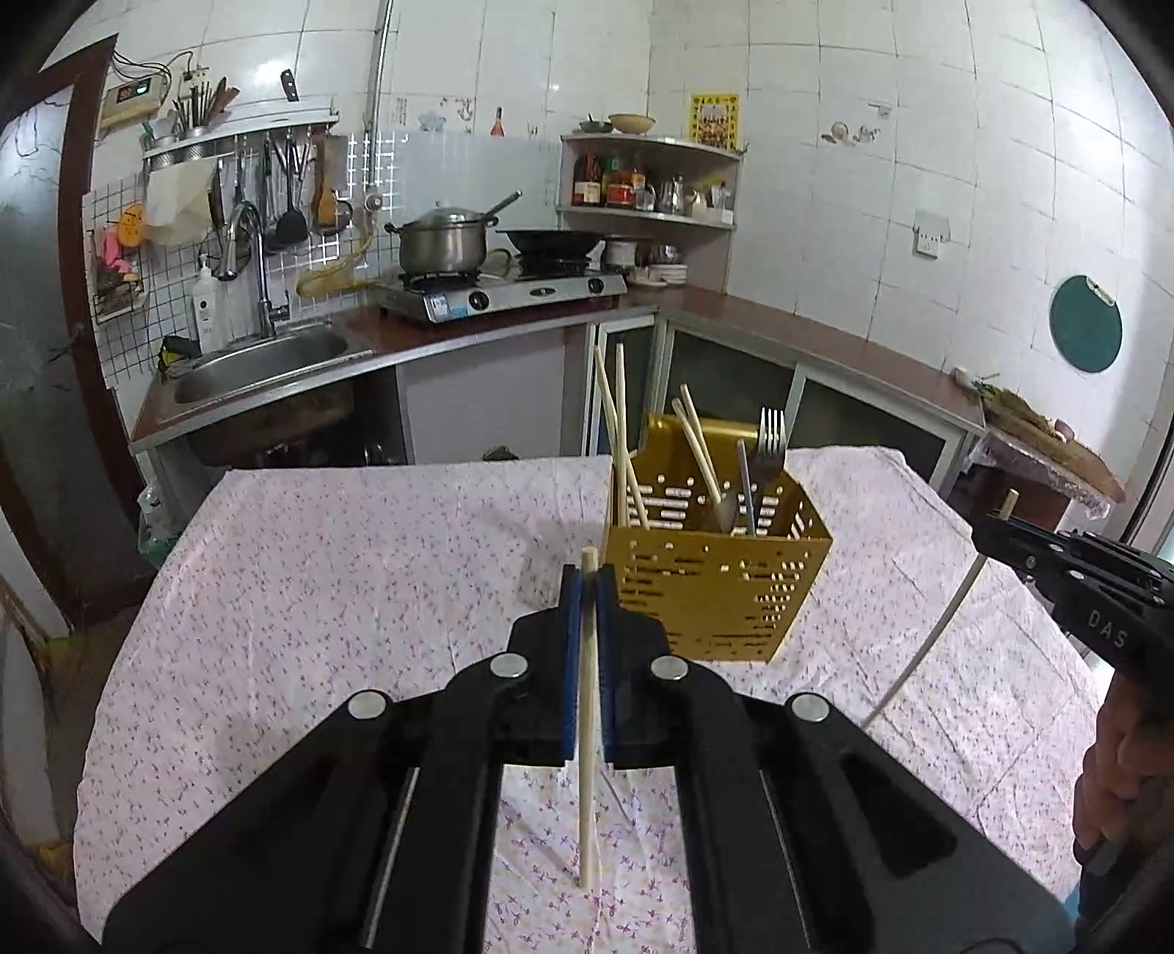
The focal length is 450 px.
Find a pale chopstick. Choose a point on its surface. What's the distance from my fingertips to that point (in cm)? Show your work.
Where the fingertips would meet: at (585, 586), depth ≈ 13.1 cm
Pale chopstick: at (679, 409), depth ≈ 31.0 cm
Forward = object depth − fingertip depth = 31.0 − 13.1 = 17.9 cm
Right of the fingertips ≈ 6.5 cm
Down from the fingertips ≈ -7.6 cm
Total distance = √(forward² + right² + down²) = √(17.9² + 6.5² + (-7.6)²) = 20.5 cm
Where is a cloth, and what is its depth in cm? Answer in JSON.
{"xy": [307, 588], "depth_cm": 34.7}
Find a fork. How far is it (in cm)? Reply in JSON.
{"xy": [768, 461], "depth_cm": 31.8}
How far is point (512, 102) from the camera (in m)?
1.271
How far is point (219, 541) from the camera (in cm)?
36.3
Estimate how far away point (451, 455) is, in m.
1.182
